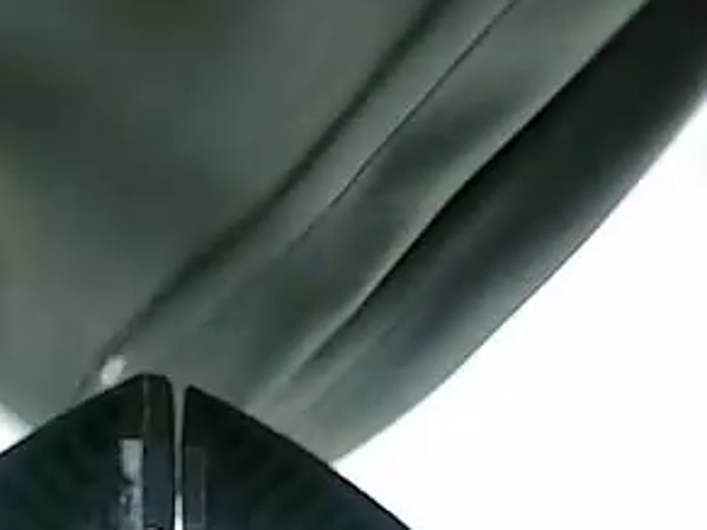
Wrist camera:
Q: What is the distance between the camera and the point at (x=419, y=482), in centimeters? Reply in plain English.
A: It's about 21.4cm away.
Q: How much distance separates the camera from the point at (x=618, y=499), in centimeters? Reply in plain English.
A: Estimated at 22.0cm.
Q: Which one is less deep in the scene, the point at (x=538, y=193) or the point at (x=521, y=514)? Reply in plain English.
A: The closer one is the point at (x=538, y=193).
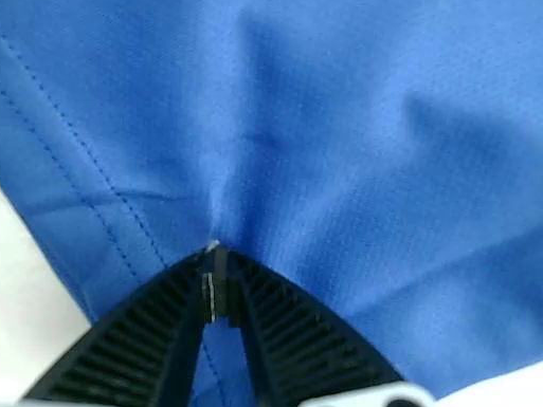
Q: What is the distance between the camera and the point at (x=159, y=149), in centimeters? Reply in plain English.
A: It's about 11.6cm away.
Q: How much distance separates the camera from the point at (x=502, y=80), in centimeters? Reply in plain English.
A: Estimated at 11.8cm.
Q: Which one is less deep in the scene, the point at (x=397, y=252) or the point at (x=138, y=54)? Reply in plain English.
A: The closer one is the point at (x=138, y=54).
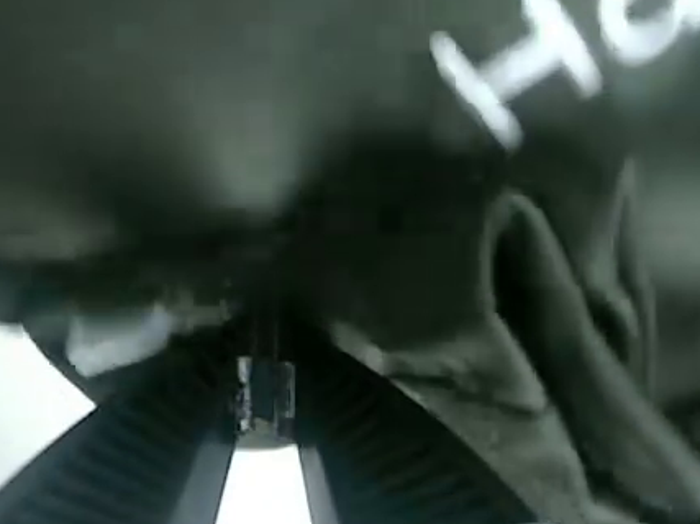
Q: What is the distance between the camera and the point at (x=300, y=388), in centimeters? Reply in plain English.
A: It's about 11.8cm away.
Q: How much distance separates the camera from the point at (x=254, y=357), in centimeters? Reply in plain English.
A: Estimated at 12.2cm.
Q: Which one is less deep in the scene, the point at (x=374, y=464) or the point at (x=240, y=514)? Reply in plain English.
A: The closer one is the point at (x=374, y=464).
